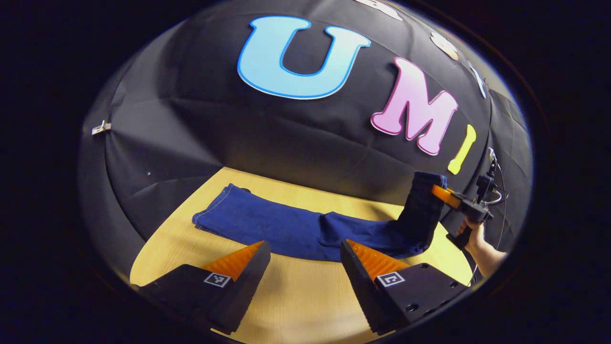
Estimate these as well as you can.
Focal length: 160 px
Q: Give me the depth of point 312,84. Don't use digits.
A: Three hundred four millimetres.
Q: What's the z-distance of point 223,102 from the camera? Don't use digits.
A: Three hundred forty-one millimetres.
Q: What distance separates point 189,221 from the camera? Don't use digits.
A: Two hundred ninety-four millimetres.
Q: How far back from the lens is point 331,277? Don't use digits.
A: Two hundred ninety millimetres.
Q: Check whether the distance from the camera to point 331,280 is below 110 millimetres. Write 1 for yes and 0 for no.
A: 0
